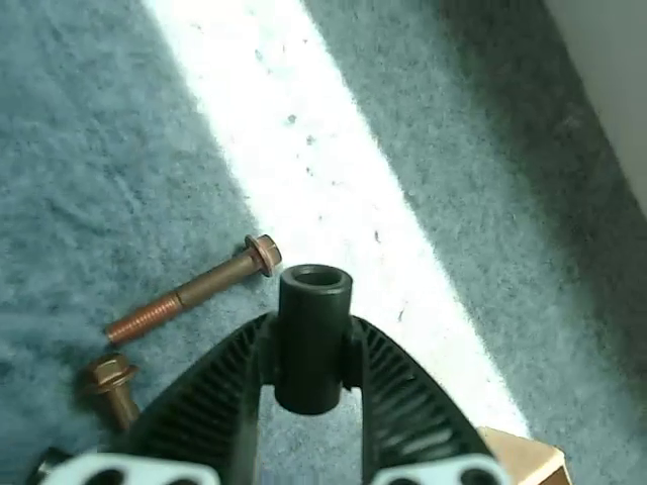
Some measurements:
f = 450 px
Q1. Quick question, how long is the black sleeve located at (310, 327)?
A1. about 4.0 cm

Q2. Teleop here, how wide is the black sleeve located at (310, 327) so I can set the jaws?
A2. about 1.8 cm

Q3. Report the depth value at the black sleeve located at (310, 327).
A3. about 11.2 cm

